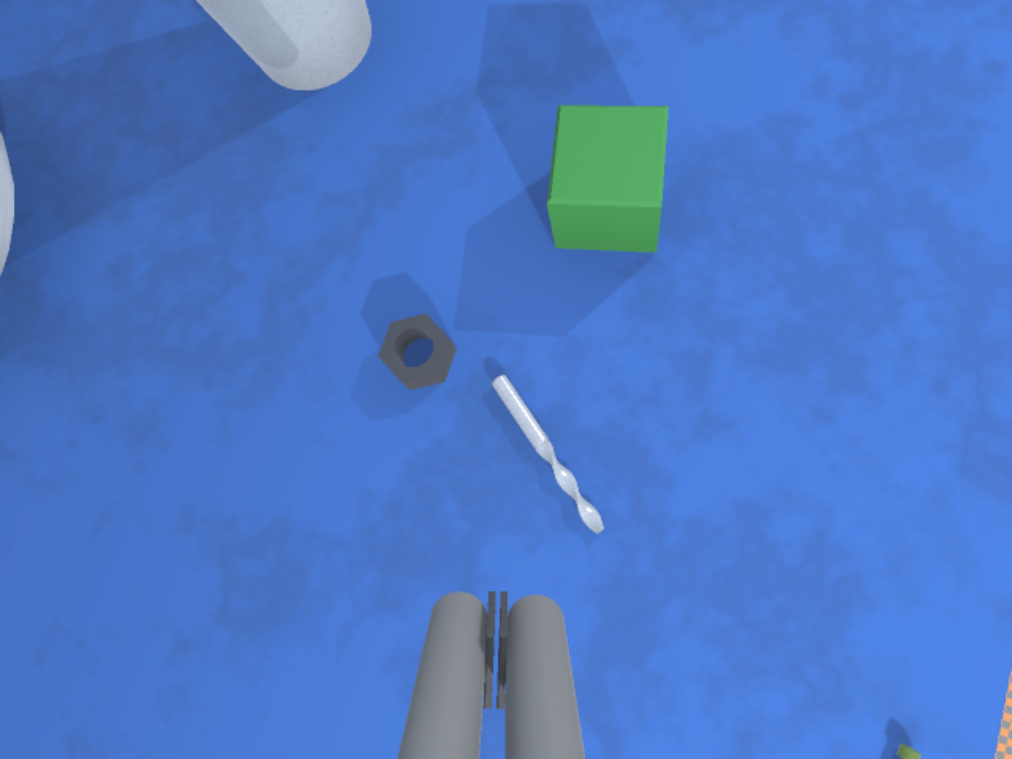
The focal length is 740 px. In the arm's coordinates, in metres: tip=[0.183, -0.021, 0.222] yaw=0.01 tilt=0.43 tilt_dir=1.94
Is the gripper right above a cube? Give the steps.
Cube: pixel (607, 177)
Going straight down, the gripper lands at: (554, 601)
Error right in the picture ≈ 0.019 m
Error up in the picture ≈ 0.150 m
Picture right, in the arm's axes = (cos(yaw), sin(yaw)) = (cos(0.01), sin(0.01)) = (1.000, 0.010)
Picture up, in the arm's axes = (-sin(yaw), cos(yaw)) = (-0.010, 1.000)
Move = error right · picture right + error up · picture up = 0.019 · (1.000, 0.010) + 0.150 · (-0.010, 1.000) = (0.017, 0.150) m
New position = tip + move = (0.183, -0.021) + (0.017, 0.150) = (0.200, 0.129) m
Length of the move = √(0.017² + 0.150²) = 0.151 m
Lined up (within 0.02 m)? 0.151 ≥ 0.02, so no
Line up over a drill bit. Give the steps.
Drill bit: pixel (546, 449)
Going straight down, the gripper lands at: (554, 601)
Error right in the picture ≈ -0.004 m
Error up in the picture ≈ 0.056 m
Picture right, in the arm's axes = (cos(yaw), sin(yaw)) = (cos(0.01), sin(0.01)) = (1.000, 0.010)
Picture up, in the arm's axes = (-sin(yaw), cos(yaw)) = (-0.010, 1.000)
Move = error right · picture right + error up · picture up = -0.004 · (1.000, 0.010) + 0.056 · (-0.010, 1.000) = (-0.005, 0.056) m
New position = tip + move = (0.183, -0.021) + (-0.005, 0.056) = (0.178, 0.035) m
Length of the move = √((-0.005)² + 0.056²) = 0.056 m
Lined up before moving (within 0.02 m)? 0.056 ≥ 0.02, so no
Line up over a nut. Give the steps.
Nut: pixel (408, 336)
Going straight down, the gripper lands at: (554, 601)
Error right in the picture ≈ -0.061 m
Error up in the picture ≈ 0.102 m
Picture right, in the arm's axes = (cos(yaw), sin(yaw)) = (cos(0.01), sin(0.01)) = (1.000, 0.010)
Picture up, in the arm's axes = (-sin(yaw), cos(yaw)) = (-0.010, 1.000)
Move = error right · picture right + error up · picture up = -0.061 · (1.000, 0.010) + 0.102 · (-0.010, 1.000) = (-0.062, 0.101) m
New position = tip + move = (0.183, -0.021) + (-0.062, 0.101) = (0.121, 0.080) m
Length of the move = √((-0.062)² + 0.101²) = 0.119 m
Lined up before moving (within 0.02 m)? 0.119 ≥ 0.02, so no
